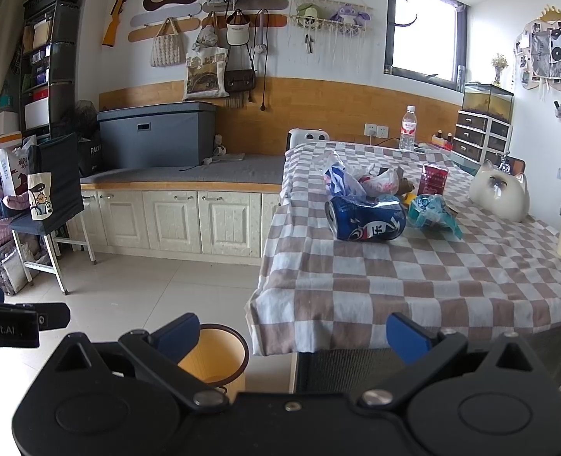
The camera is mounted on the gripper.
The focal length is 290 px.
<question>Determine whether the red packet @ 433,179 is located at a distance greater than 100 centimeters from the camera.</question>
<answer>No</answer>
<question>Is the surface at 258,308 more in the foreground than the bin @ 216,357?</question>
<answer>Yes</answer>
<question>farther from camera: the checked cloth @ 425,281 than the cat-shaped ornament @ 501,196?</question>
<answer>No</answer>
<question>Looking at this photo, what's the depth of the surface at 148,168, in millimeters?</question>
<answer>1658 millimeters</answer>
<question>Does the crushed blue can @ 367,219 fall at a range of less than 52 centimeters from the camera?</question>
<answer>Yes</answer>
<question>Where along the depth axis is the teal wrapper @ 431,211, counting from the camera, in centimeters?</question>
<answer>41.3 centimeters</answer>
